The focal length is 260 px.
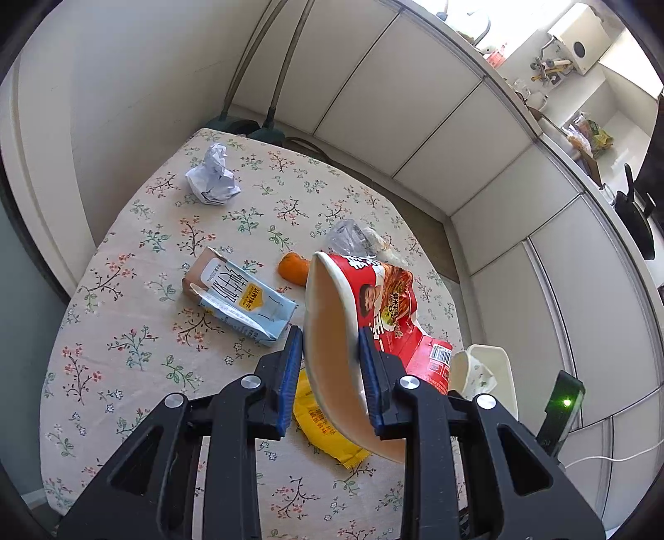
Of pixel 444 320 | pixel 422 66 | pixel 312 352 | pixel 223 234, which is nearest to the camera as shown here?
pixel 312 352

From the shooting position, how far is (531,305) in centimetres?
68.6

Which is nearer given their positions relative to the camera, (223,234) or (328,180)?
(223,234)

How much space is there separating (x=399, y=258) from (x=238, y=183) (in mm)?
285

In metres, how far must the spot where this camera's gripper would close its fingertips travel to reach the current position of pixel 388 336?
0.036

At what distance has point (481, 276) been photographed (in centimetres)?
94.0

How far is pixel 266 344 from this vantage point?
26.1 centimetres

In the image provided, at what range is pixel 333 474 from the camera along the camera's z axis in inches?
8.59

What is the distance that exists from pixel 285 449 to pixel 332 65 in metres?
1.011

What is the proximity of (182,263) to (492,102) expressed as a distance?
113.0cm

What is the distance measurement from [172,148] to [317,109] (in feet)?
1.807

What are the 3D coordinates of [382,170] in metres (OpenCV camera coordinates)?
(0.224, -0.445, 1.049)

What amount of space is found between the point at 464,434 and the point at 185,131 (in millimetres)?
843

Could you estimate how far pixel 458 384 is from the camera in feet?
0.815

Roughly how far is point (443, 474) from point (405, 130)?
1.065m

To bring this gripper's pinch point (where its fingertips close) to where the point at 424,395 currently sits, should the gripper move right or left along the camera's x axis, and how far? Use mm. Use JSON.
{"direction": "right", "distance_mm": 28}

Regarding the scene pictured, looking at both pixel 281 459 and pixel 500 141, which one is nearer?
pixel 281 459

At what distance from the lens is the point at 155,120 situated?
390 mm

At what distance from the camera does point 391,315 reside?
15.0cm

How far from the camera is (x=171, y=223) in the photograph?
0.272 metres

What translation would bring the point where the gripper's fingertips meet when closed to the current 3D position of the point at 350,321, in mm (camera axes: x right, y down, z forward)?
(8, -14, -26)

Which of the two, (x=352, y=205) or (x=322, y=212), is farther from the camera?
(x=352, y=205)

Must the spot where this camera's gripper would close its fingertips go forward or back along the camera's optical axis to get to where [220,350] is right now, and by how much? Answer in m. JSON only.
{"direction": "forward", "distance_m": 0.107}

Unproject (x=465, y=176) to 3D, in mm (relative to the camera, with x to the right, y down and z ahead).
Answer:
(618, -438, 1012)

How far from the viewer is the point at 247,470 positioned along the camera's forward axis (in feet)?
0.143

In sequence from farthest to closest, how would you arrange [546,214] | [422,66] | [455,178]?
1. [455,178]
2. [546,214]
3. [422,66]

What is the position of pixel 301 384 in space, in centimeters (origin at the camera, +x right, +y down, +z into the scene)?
(-3.2, 11.8, 25.0)
